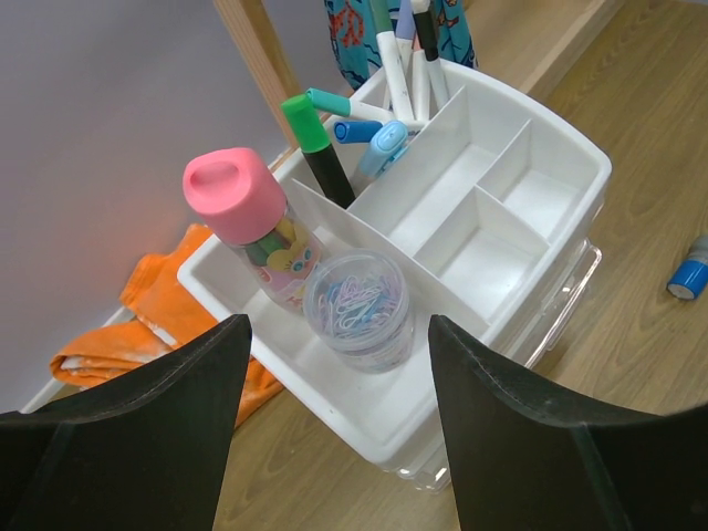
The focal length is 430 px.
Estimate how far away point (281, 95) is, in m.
0.400
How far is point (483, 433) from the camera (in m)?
0.090
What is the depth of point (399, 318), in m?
0.236
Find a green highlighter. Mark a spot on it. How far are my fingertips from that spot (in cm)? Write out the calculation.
Where the fingertips would meet: pixel (338, 325), depth ≈ 14.9 cm
Green highlighter: pixel (318, 149), depth ≈ 27.1 cm
Forward = object depth - fingertip depth = 27.1 - 14.9 = 12.2 cm
Right of the fingertips ≈ -1.8 cm
Down from the fingertips ≈ -9.4 cm
Total distance = sqrt(forward^2 + right^2 + down^2) = sqrt(12.2^2 + (-1.8)^2 + (-9.4)^2) = 15.5 cm
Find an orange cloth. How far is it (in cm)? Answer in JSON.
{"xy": [170, 318], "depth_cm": 49.1}
